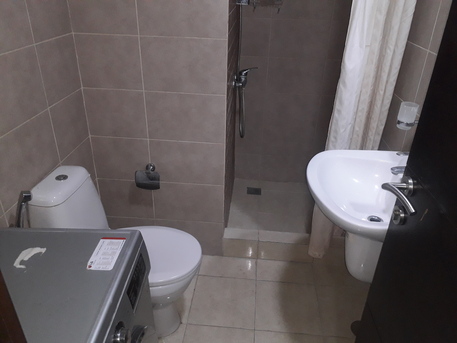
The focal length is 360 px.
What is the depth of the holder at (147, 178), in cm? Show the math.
Endpoints: (149, 163), (149, 190)
Real span ≈ 14.5 cm
Apparent span = 190 − 163 = 27 px
Distance from the camera = focal length × real span / apparent span = 360 × 14.5 / 27 = 193.3 cm
